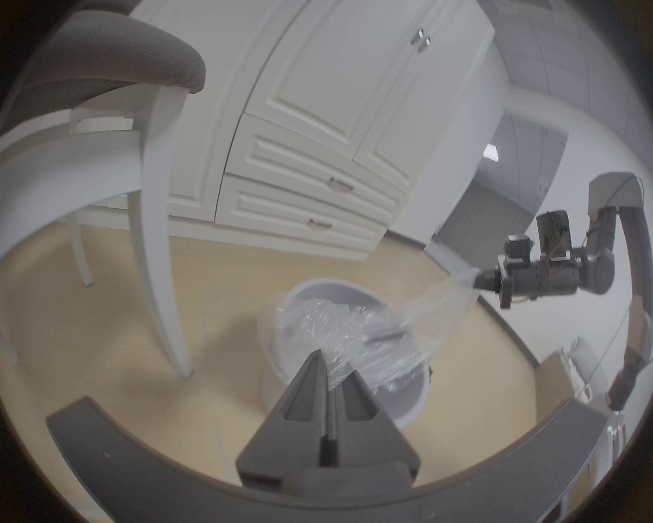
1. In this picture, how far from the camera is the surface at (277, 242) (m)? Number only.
0.716
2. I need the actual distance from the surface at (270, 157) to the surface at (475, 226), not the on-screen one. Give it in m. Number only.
6.791
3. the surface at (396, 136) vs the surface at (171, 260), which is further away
surface at (396, 136)
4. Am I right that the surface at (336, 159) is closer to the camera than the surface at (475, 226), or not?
Yes
